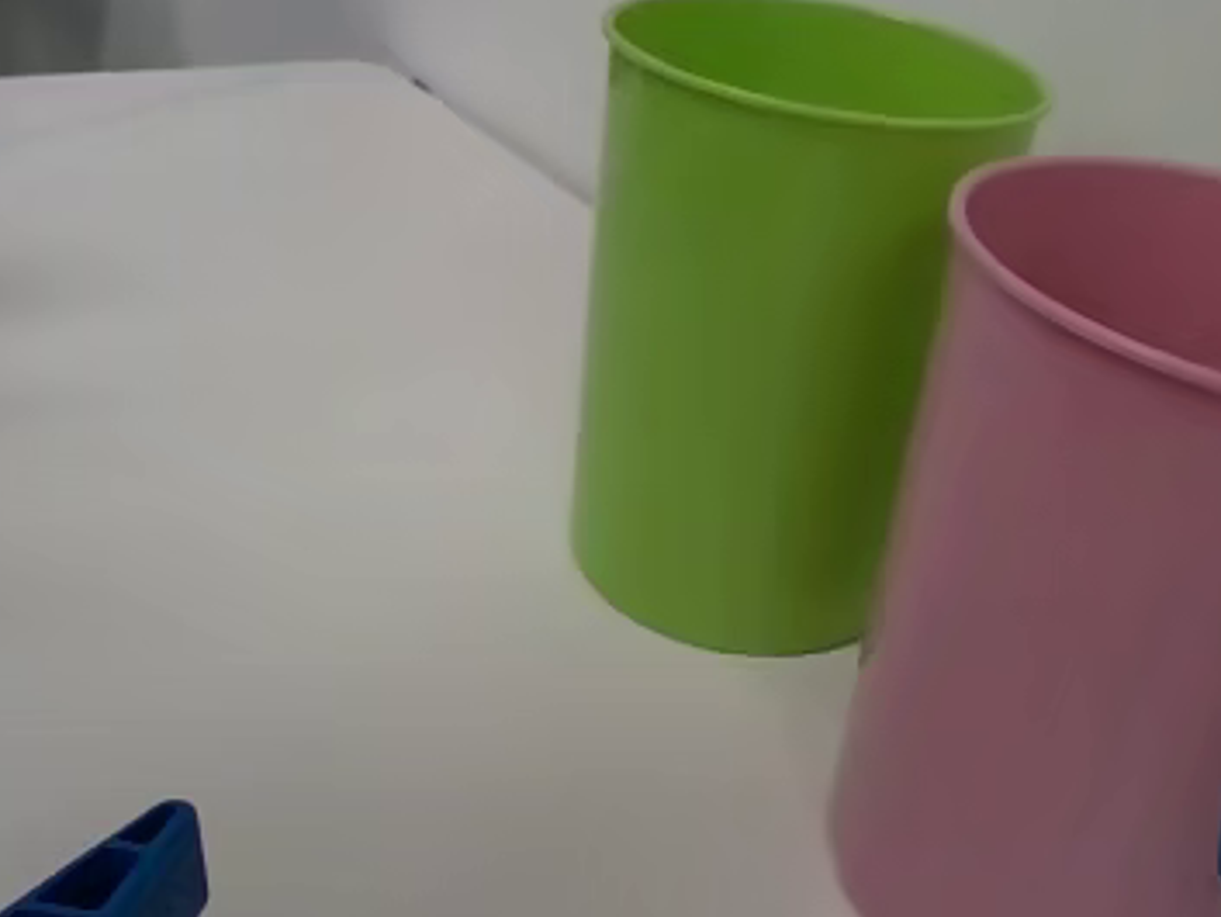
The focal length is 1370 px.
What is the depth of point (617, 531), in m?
0.536
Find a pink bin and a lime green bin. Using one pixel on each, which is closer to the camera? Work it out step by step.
Pink bin: pixel (1153, 489), depth ≈ 31.0 cm
Lime green bin: pixel (769, 250), depth ≈ 44.9 cm
Depths: 31.0 < 44.9
Closer to the camera: pink bin
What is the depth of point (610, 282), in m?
0.501
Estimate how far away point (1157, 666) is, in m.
0.331
